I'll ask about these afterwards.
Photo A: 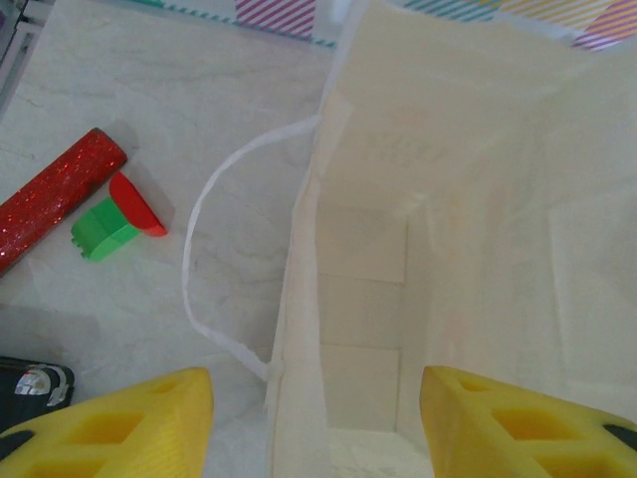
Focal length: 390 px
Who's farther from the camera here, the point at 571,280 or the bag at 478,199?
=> bag at 478,199
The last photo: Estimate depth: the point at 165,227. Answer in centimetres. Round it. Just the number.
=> 37
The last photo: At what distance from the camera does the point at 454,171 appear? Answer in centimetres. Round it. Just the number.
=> 29
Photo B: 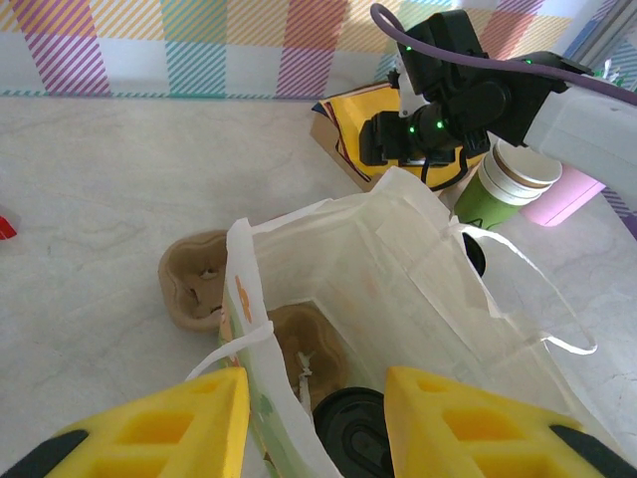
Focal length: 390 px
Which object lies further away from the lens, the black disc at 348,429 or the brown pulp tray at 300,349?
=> brown pulp tray
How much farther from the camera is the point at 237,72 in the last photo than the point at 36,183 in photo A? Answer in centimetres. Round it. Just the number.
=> 30
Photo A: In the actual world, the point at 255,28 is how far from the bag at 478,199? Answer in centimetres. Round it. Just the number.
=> 34
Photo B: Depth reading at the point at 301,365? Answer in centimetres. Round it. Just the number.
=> 42
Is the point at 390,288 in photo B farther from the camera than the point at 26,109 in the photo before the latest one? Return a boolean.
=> false
